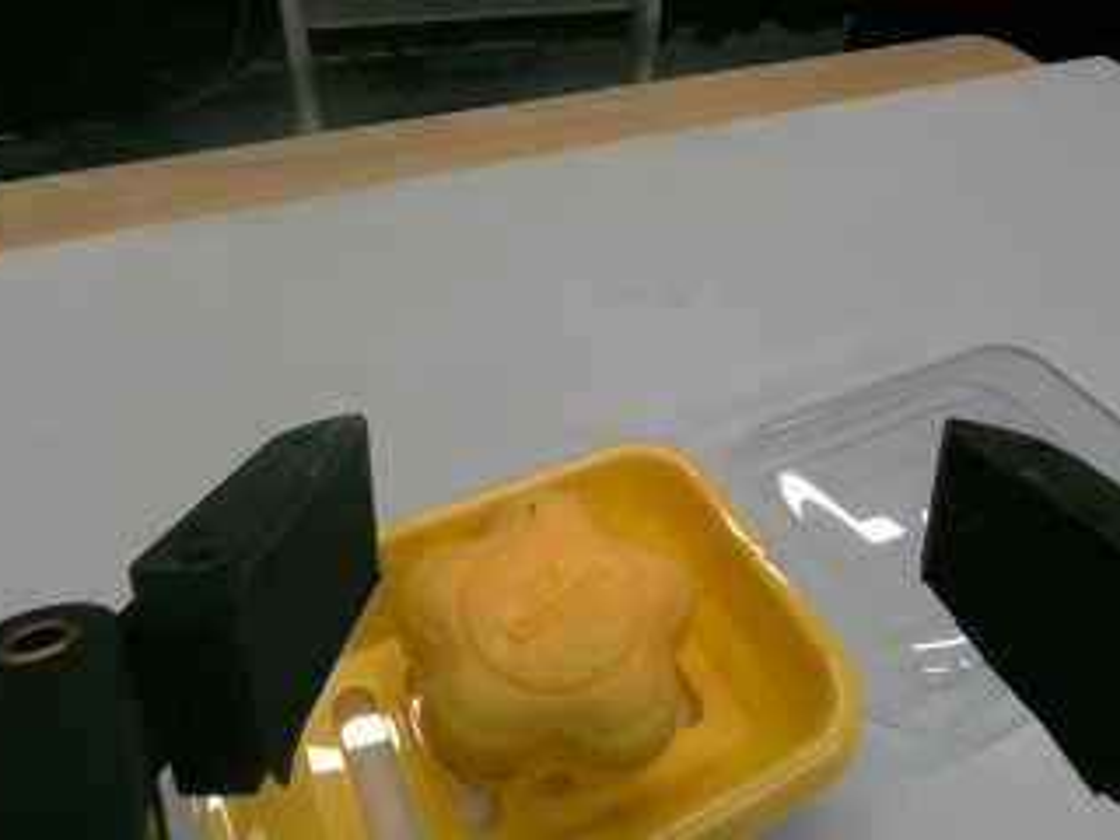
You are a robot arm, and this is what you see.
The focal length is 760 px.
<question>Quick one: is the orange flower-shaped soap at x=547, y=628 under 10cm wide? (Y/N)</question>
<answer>Y.</answer>
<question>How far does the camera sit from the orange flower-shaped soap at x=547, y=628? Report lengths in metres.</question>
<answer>0.153m.</answer>
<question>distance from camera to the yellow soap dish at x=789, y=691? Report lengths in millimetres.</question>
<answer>170mm.</answer>
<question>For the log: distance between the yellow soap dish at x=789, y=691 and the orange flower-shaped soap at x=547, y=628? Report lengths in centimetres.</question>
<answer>6.0cm.</answer>
